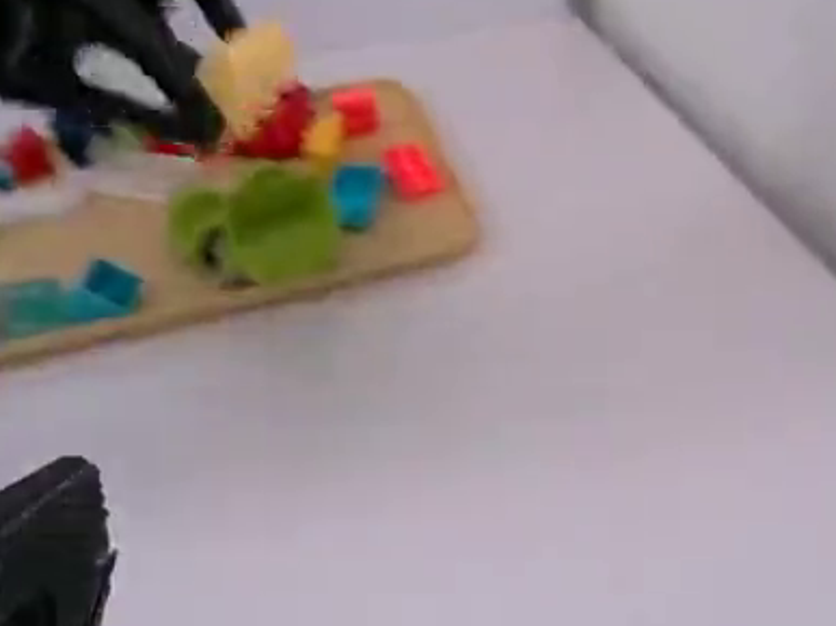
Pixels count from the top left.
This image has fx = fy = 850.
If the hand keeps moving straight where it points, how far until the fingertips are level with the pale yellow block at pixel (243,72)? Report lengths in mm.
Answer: About 208mm
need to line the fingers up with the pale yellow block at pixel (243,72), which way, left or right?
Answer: Left
